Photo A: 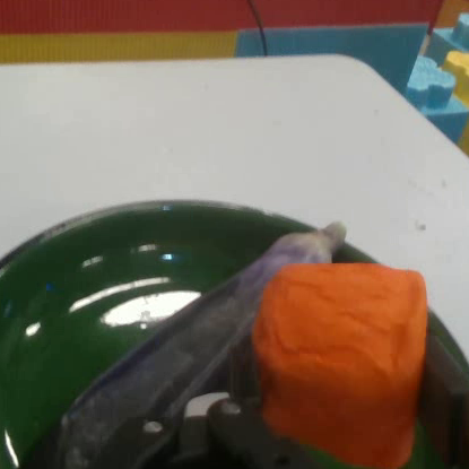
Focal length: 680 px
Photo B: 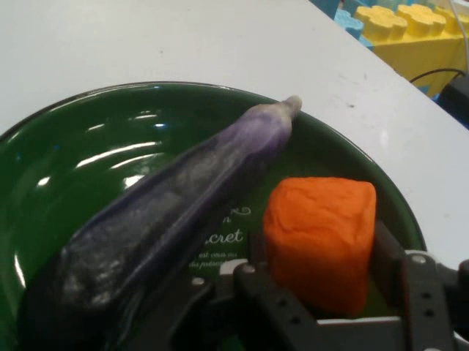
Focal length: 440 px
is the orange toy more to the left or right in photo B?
Right
